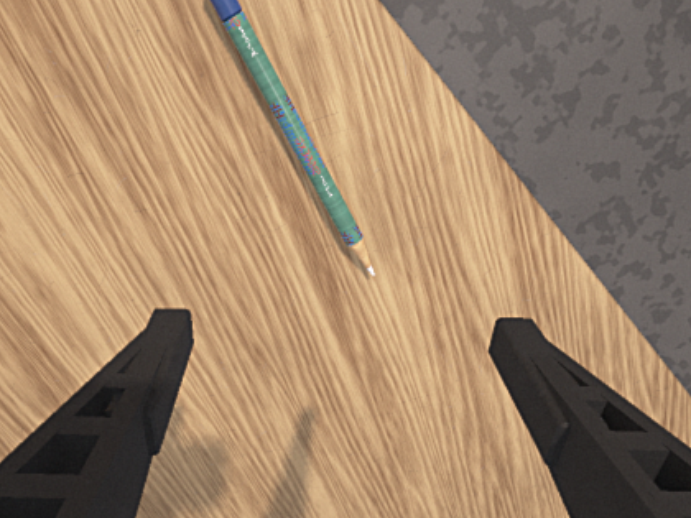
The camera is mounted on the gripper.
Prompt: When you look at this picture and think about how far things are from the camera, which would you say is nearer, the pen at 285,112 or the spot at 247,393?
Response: pen at 285,112

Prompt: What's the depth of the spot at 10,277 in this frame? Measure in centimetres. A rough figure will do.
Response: 24

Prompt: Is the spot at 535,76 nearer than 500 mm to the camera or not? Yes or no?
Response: yes

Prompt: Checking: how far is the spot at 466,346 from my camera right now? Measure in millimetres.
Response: 288

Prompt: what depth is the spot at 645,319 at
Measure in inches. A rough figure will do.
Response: 11

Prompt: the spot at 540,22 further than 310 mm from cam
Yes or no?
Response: no

